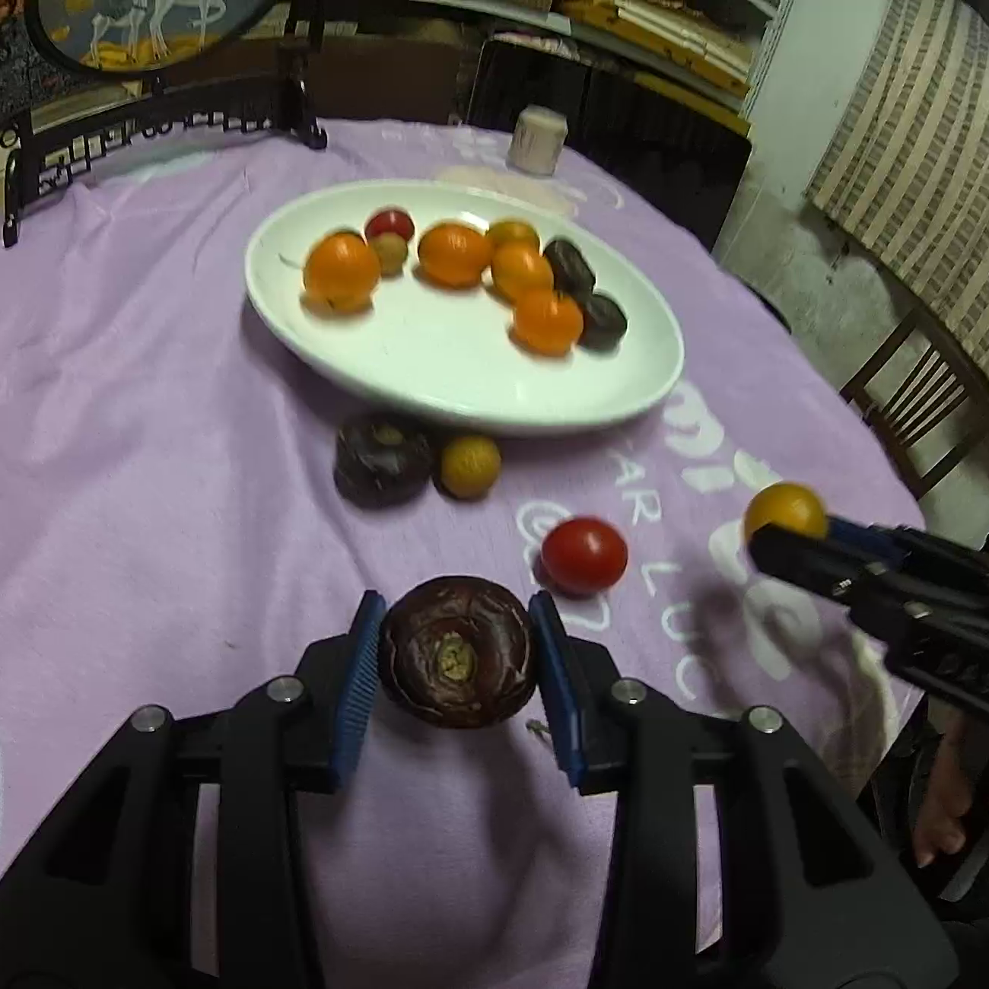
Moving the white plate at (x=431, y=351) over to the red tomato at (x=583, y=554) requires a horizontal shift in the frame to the right.
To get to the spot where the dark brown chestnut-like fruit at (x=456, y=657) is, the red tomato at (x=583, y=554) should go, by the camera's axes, 4.5cm to the left, 1.6cm down and 5.6cm back.
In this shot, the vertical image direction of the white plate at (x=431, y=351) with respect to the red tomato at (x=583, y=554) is up.
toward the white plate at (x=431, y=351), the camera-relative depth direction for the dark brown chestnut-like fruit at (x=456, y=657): farther
